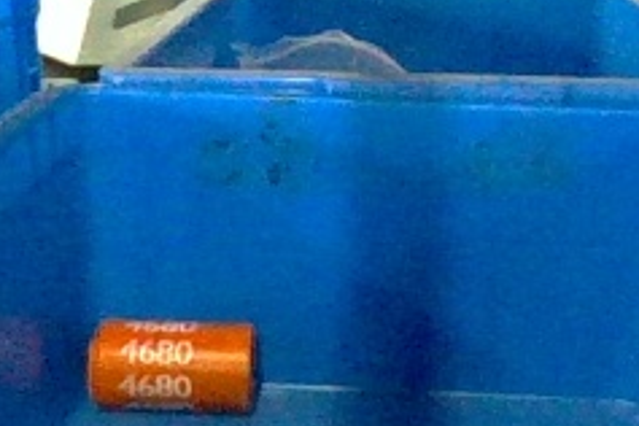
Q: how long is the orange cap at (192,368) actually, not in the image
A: about 7.9 cm
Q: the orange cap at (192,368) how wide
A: about 4.2 cm
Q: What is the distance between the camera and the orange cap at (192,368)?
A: about 52.0 cm
